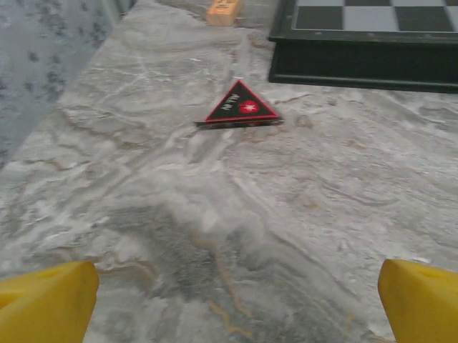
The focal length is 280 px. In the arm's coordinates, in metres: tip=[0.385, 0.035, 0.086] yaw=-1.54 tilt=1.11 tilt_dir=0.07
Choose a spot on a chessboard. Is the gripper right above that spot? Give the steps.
Chessboard: at (372, 36)
Spot straight below the gripper: (246, 318)
Offset right in the image ≈ 0.105 m
Offset up in the image ≈ 0.188 m
Image right, in the arm's axes = (cos(yaw), sin(yaw)) = (cos(-1.54), sin(-1.54)) = (0.031, -1.000)
Image up, in the arm's axes = (-sin(yaw), cos(yaw)) = (1.000, 0.031)
Move = offset right × image right + offset up × image up = 0.105 × (0.031, -1.000) + 0.188 × (1.000, 0.031) = (0.191, -0.099) m
Goal = tip + move = (0.385, 0.035) + (0.191, -0.099) = (0.576, -0.064) m
Length of the move = √(0.191² + (-0.099)²) = 0.215 m
Lined up (within 0.02 m)? 0.215 ≥ 0.02, so no
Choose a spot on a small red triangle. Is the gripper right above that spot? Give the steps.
Small red triangle: at (240, 106)
Spot straight below the gripper: (246, 318)
Offset right in the image ≈ -0.001 m
Offset up in the image ≈ 0.156 m
Image right, in the arm's axes = (cos(yaw), sin(yaw)) = (cos(-1.54), sin(-1.54)) = (0.031, -1.000)
Image up, in the arm's axes = (-sin(yaw), cos(yaw)) = (1.000, 0.031)
Move = offset right × image right + offset up × image up = -0.001 × (0.031, -1.000) + 0.156 × (1.000, 0.031) = (0.156, 0.006) m
Goal = tip + move = (0.385, 0.035) + (0.156, 0.006) = (0.541, 0.041) m
Length of the move = √(0.156² + 0.006²) = 0.156 m
Lined up (within 0.02 m)? 0.156 ≥ 0.02, so no
